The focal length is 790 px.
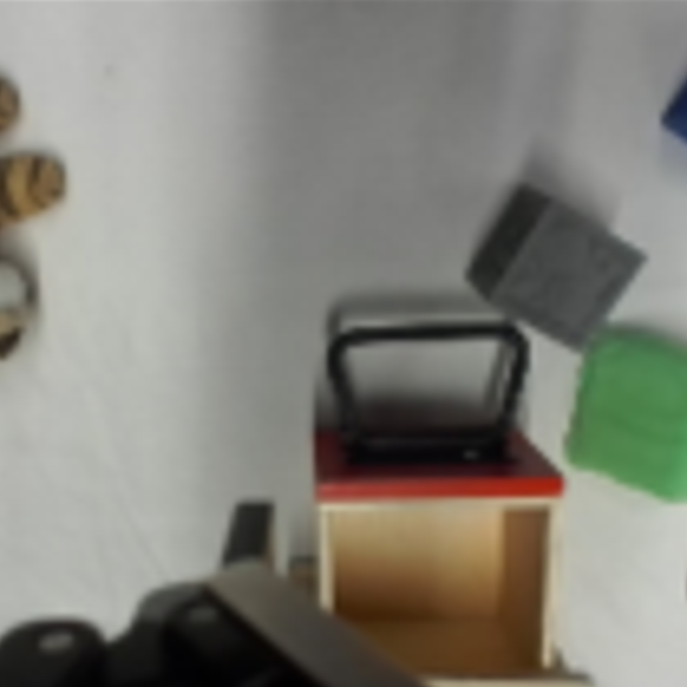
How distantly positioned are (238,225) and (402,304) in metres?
0.10

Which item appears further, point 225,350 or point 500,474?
point 225,350

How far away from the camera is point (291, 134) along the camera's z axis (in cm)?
40.7

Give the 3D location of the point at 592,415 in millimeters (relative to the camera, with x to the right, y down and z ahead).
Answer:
(137, 40, 437)

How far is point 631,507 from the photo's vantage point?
473 millimetres

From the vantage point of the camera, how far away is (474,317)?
43.7 cm

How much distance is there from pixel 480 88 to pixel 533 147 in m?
0.04

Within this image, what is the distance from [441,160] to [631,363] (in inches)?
5.79

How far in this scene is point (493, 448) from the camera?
0.40 meters

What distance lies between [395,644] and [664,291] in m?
0.25

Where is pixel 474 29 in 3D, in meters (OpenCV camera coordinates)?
(0.063, -0.151, 0.399)

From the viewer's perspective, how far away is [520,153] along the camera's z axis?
41.5 cm

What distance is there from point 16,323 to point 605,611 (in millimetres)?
387

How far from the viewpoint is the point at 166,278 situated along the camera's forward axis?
0.42 metres

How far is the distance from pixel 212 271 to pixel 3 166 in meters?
0.11

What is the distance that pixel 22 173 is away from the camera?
0.38 meters

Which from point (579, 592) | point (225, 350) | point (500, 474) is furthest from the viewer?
point (579, 592)

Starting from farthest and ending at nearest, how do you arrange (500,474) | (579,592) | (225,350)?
(579,592) > (225,350) > (500,474)

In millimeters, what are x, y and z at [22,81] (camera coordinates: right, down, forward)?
(-155, -126, 393)

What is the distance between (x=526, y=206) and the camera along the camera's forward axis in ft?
1.30

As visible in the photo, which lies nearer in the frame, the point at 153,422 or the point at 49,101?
the point at 49,101

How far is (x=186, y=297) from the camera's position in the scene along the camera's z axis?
42.5cm
